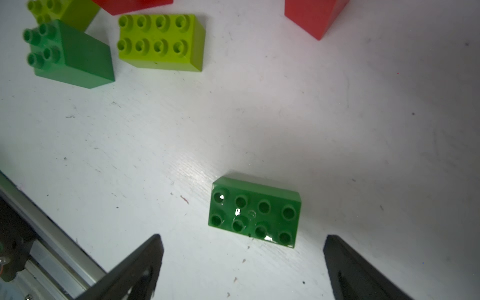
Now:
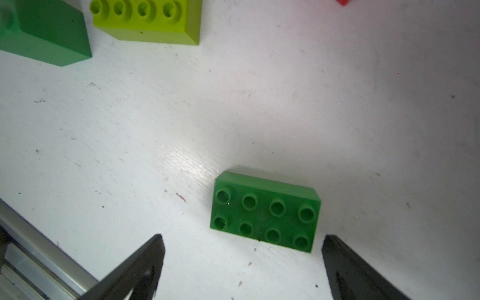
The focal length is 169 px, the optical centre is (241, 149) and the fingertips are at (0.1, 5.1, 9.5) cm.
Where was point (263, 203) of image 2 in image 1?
[252, 203]
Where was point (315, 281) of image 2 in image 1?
[302, 277]
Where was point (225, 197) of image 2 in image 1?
[220, 198]
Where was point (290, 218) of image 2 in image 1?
[275, 216]
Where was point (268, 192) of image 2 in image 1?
[257, 194]
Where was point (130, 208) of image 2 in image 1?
[141, 209]
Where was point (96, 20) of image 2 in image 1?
[121, 54]
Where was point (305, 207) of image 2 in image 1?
[287, 207]
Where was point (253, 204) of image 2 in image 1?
[244, 203]
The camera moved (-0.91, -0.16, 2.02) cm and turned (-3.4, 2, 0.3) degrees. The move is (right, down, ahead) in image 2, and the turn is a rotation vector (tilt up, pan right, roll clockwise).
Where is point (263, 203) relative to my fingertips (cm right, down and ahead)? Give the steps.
In image 1: (252, 203)
Lens distortion: small
With the camera's turn undone = (252, 203) rotated by (3.4, -2, -0.3) degrees = (246, 192)
Disparity in x = 246 - 263 = -17 px
Pixels from centre = 246 - 241 = 5 px
Depth = (focal length * move right - pixels from centre * move ahead) / disparity = (169 * (-0.91) - 5 * 2.02) / (-17) = (-153.79 - 10.1) / (-17) = -163.89 / (-17) = 9.6 cm
Right of the camera ~ 1.2 cm
Down from the camera ~ 2.9 cm
Offset = (right, down, depth) - fingertips = (1.2, 2.9, 9.6) - (0.1, 5.1, 9.5) = (1.1, -2.2, 0.1) cm
Between the fingers? no
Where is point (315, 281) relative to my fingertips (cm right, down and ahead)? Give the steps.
In image 1: (302, 277)
Lens distortion: small
With the camera's turn undone = (302, 277) rotated by (3.4, -2, -0.3) degrees = (294, 260)
Disparity in x = 294 - 315 = -21 px
Pixels from centre = 294 - 241 = 53 px
Depth = (focal length * move right - pixels from centre * move ahead) / disparity = (169 * (-0.91) - 53 * 2.02) / (-21) = (-153.79 - 107.06) / (-21) = -260.85 / (-21) = 12.4 cm
Right of the camera ~ 5.4 cm
Down from the camera ~ 9.1 cm
Offset = (right, down, depth) - fingertips = (5.4, 9.1, 12.4) - (0.1, 5.1, 9.5) = (5.3, 4.0, 2.9) cm
Between the fingers? no
